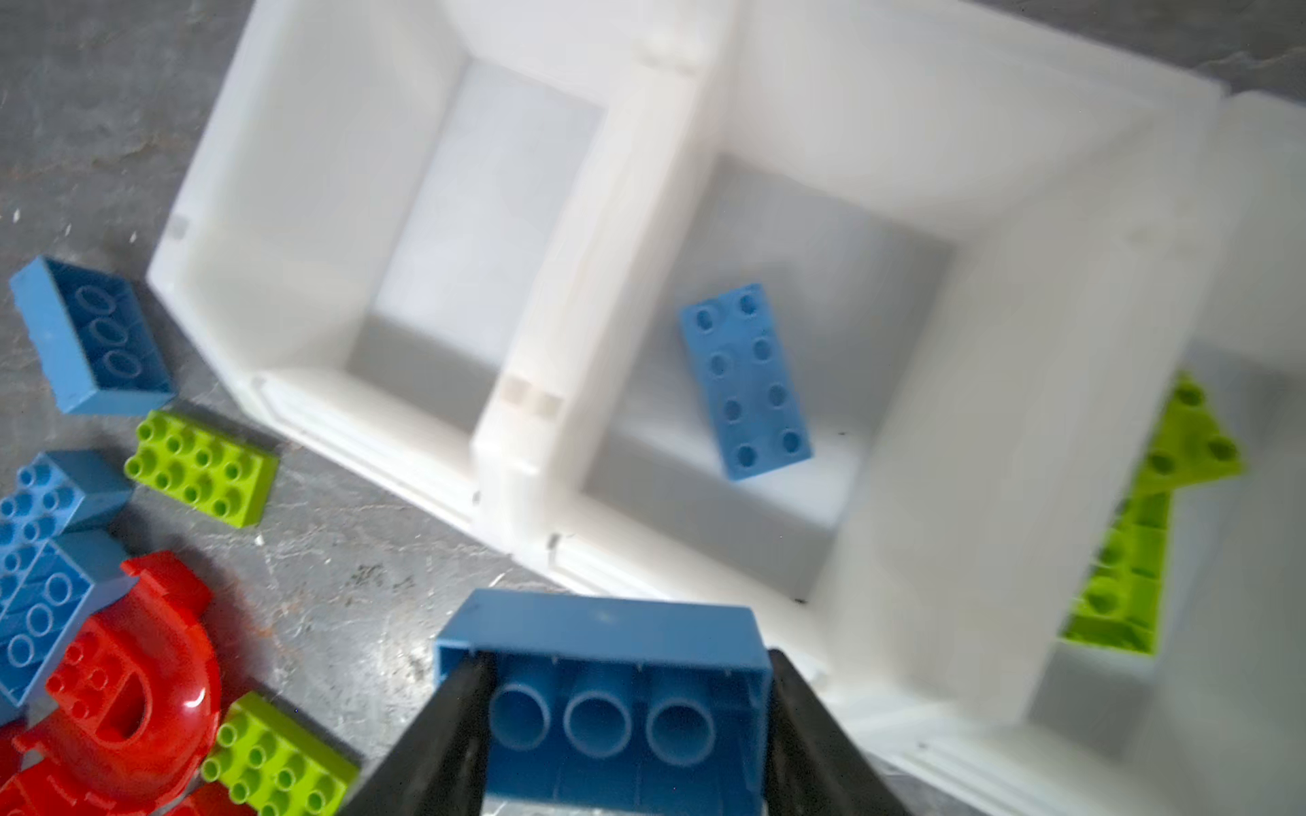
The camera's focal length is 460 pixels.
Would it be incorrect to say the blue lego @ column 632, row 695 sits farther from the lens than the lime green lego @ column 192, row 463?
yes
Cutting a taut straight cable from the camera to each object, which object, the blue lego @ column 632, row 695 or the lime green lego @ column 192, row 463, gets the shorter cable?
the blue lego
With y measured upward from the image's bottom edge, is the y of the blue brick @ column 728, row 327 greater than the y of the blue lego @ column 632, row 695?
yes
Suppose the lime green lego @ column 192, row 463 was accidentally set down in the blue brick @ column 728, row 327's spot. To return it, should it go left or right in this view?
left
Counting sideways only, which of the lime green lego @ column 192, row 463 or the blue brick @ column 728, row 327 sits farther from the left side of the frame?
the blue brick
